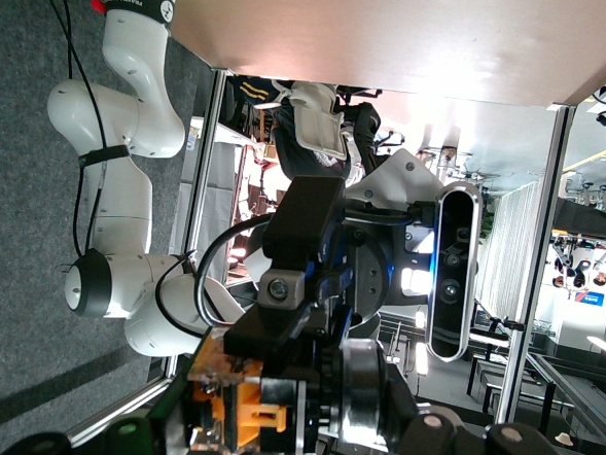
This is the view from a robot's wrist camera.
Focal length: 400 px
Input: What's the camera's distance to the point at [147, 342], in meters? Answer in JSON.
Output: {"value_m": 0.55}
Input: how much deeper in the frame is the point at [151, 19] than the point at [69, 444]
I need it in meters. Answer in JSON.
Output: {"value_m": 0.65}
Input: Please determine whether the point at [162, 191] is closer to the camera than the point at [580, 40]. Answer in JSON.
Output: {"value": false}
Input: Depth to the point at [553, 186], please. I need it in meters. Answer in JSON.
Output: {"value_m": 1.20}
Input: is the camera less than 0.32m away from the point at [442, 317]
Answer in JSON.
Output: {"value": true}
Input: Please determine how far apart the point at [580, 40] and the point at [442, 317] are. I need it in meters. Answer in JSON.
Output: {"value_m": 0.94}
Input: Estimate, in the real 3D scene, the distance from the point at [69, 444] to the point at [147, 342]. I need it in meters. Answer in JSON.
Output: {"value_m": 0.48}
